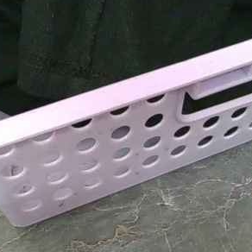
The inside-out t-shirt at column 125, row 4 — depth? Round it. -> The inside-out t-shirt at column 125, row 4 sits about 16 cm away.
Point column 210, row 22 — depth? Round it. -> Point column 210, row 22 sits about 19 cm away.
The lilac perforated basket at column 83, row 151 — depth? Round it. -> The lilac perforated basket at column 83, row 151 sits about 13 cm away.
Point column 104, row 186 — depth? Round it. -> Point column 104, row 186 sits about 17 cm away.
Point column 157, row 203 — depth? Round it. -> Point column 157, row 203 sits about 17 cm away.
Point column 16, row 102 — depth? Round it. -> Point column 16, row 102 sits about 20 cm away.
